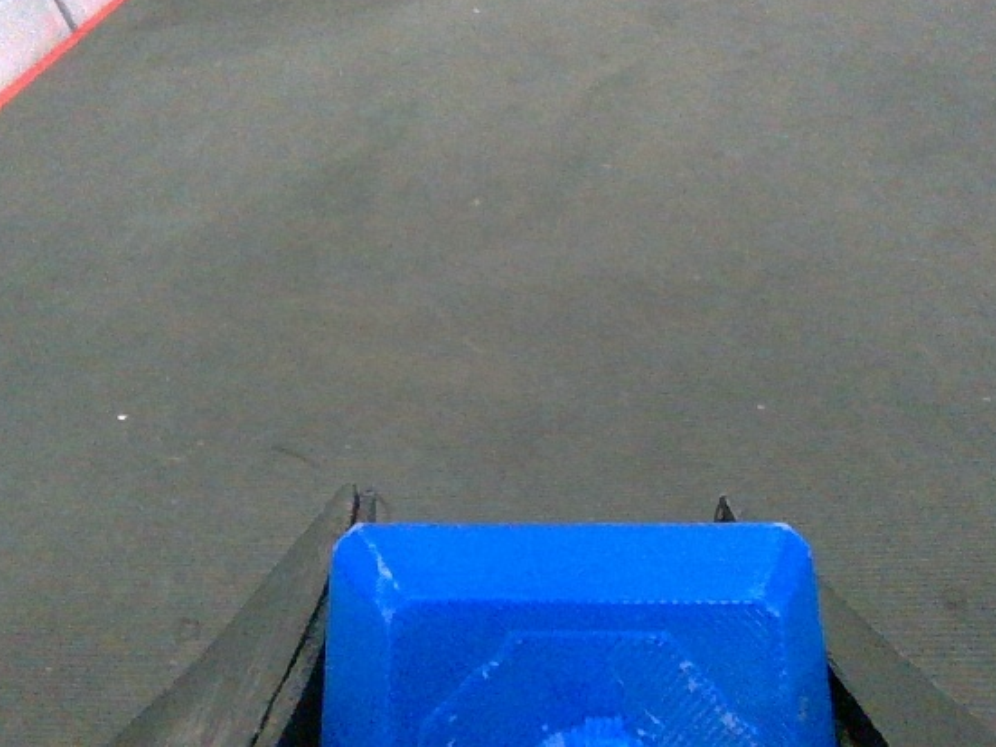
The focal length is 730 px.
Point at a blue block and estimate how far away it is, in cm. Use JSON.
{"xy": [588, 633], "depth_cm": 6.0}
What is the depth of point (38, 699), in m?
0.33
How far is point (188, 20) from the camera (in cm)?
103.5
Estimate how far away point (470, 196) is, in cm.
56.3
